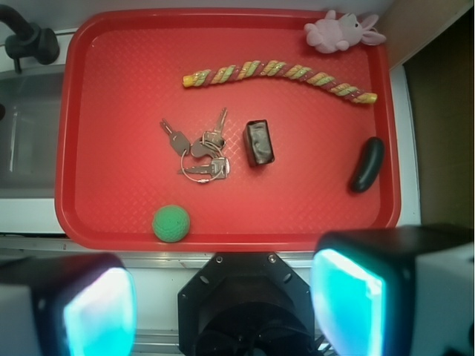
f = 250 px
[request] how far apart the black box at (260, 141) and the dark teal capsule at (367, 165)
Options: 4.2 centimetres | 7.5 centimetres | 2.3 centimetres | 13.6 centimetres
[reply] 13.6 centimetres
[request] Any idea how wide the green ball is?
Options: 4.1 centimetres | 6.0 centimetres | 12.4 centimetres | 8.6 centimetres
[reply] 4.1 centimetres
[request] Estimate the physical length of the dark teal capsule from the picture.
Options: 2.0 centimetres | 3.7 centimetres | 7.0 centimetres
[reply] 7.0 centimetres
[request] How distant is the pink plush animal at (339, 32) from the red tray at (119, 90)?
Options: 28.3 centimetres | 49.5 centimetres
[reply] 28.3 centimetres
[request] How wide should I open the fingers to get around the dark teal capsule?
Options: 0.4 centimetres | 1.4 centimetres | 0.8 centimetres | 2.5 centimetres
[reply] 2.5 centimetres
